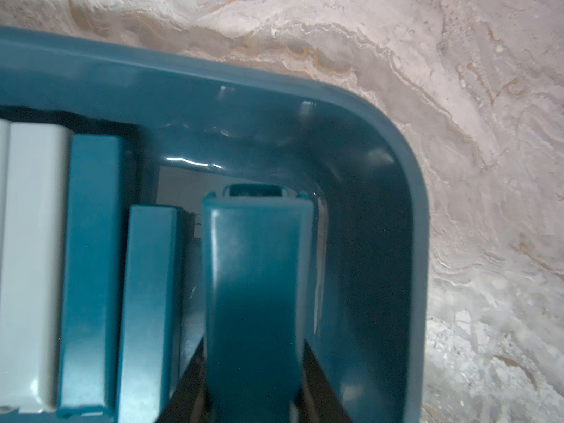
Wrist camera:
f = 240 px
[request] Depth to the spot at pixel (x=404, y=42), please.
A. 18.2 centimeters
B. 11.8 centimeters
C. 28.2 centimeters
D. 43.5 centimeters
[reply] A. 18.2 centimeters
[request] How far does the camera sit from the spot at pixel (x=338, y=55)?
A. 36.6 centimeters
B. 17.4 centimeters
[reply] B. 17.4 centimeters
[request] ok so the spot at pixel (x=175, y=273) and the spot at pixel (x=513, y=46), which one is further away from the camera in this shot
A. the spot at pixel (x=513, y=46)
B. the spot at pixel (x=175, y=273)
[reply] A. the spot at pixel (x=513, y=46)
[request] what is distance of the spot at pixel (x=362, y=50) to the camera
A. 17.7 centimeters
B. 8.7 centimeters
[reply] A. 17.7 centimeters
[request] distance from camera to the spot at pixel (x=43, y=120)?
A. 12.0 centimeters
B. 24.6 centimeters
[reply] A. 12.0 centimeters
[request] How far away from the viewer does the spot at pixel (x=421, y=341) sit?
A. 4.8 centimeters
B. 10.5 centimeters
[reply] B. 10.5 centimeters
